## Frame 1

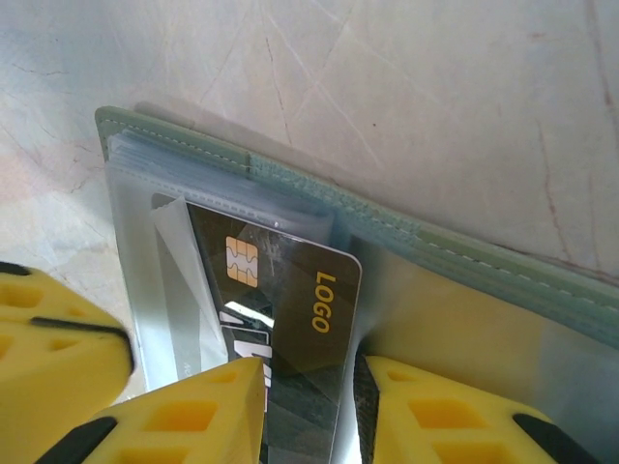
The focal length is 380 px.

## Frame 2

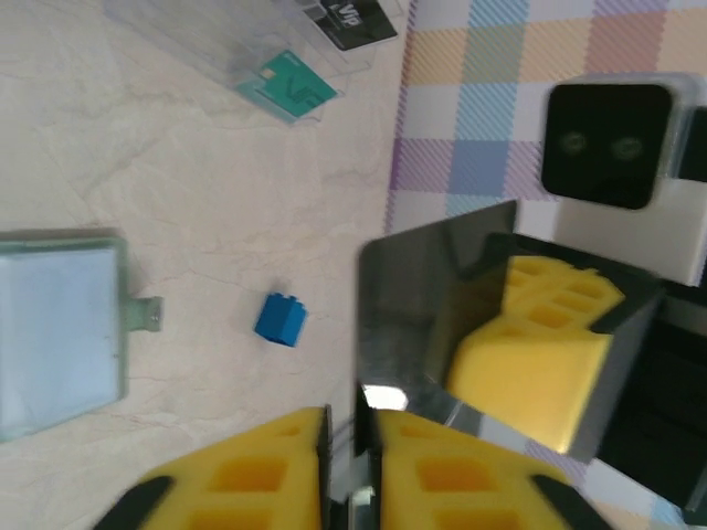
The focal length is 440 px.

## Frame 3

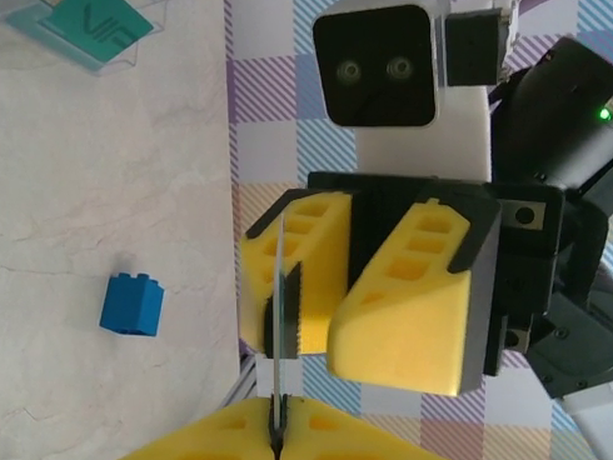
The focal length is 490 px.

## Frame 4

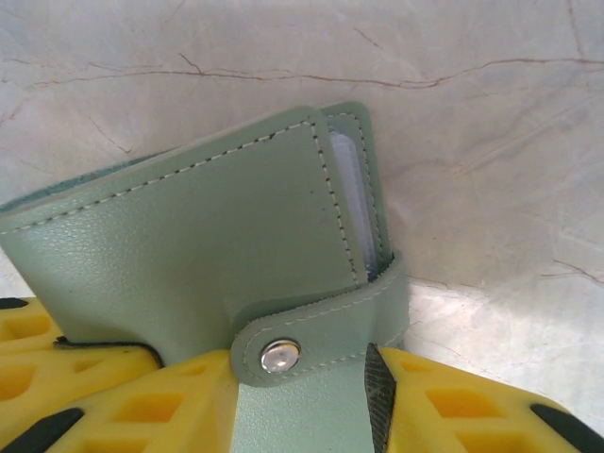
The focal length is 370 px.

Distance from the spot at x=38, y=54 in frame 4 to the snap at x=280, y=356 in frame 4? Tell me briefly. 4.6 inches
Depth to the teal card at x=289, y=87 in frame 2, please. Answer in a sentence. I'd estimate 13.9 inches.
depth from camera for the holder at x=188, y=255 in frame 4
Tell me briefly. 3.1 inches or so.
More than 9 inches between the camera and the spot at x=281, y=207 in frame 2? Yep.
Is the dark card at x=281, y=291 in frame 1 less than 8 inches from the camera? Yep.
